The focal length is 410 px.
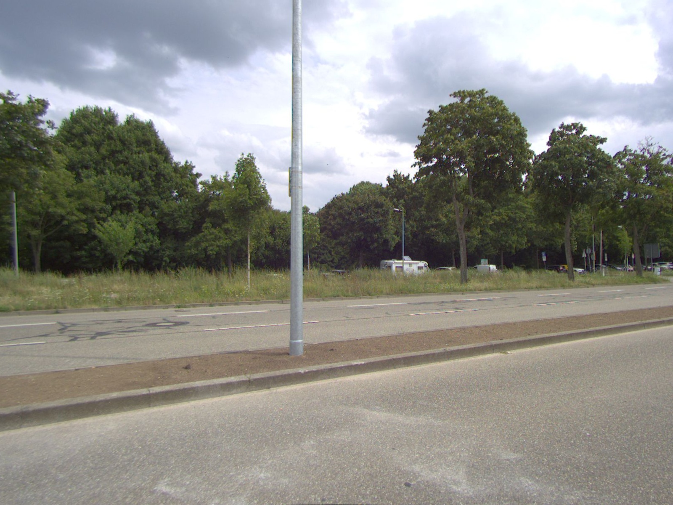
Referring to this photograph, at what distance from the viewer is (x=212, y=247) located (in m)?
35.0

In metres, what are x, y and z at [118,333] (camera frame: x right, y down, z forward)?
(-4.61, 1.65, 8.75)

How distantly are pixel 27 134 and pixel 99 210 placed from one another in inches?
807

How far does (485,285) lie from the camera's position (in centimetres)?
2479

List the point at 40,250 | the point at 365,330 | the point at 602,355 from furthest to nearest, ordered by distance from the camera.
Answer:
the point at 40,250
the point at 365,330
the point at 602,355

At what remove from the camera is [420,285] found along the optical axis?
22.7 m

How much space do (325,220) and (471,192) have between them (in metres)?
19.4

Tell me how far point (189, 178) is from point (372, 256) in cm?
2471

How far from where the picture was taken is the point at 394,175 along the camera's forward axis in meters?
55.8

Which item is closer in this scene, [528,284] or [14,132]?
[14,132]

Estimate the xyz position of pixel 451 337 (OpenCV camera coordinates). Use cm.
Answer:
(195, 138, 703)

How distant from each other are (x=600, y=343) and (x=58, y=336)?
10.3 m

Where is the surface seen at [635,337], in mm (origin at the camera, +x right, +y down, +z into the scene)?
(5745, 1577, 7947)

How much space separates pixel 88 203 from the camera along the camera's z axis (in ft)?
101

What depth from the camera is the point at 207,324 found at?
9909 mm

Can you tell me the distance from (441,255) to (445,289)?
37265 millimetres

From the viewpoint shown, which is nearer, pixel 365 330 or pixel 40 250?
pixel 365 330

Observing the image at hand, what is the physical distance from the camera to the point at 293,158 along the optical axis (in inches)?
222

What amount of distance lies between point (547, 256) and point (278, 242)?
55173mm

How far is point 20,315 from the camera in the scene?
12621 mm

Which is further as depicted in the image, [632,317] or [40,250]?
[40,250]

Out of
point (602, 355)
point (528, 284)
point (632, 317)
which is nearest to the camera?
point (602, 355)

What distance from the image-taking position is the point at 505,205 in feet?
183
